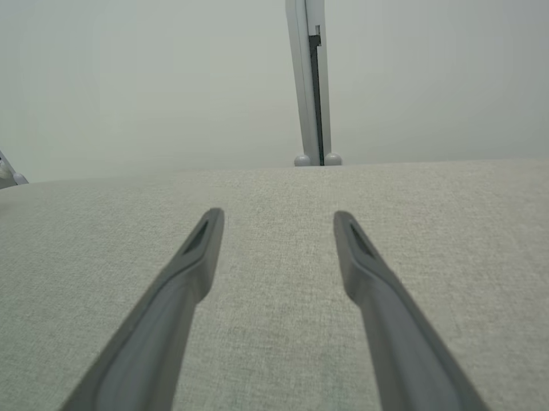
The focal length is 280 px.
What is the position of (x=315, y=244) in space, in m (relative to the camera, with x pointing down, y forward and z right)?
(0.032, 0.232, 0.034)

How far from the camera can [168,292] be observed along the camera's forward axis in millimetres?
71

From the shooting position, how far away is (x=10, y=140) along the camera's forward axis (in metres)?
0.863

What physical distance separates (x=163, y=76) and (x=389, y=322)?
0.702 m

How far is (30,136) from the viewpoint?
0.833m

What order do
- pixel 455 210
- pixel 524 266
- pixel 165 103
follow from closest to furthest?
pixel 524 266 → pixel 455 210 → pixel 165 103

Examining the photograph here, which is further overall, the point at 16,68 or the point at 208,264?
the point at 16,68

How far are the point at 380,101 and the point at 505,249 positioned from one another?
0.434 meters

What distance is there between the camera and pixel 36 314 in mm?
220

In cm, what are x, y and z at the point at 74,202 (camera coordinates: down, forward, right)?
(-0.4, 39.0, -27.7)

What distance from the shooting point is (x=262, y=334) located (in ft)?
0.573

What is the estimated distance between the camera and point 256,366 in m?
0.160

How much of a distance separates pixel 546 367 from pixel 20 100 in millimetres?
1116

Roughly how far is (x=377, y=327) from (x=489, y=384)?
11.9 centimetres

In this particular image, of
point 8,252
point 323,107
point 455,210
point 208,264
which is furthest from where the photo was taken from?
point 323,107

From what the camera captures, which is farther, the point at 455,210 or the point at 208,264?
the point at 455,210

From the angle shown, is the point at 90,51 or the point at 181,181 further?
the point at 90,51

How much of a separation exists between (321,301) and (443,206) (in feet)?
0.498

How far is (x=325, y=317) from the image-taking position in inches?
6.95

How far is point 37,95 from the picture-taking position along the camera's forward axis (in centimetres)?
73.7

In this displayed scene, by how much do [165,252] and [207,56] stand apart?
483 mm

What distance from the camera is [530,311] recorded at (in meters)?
0.157

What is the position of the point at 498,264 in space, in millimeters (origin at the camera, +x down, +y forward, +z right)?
(41, 188, 156)
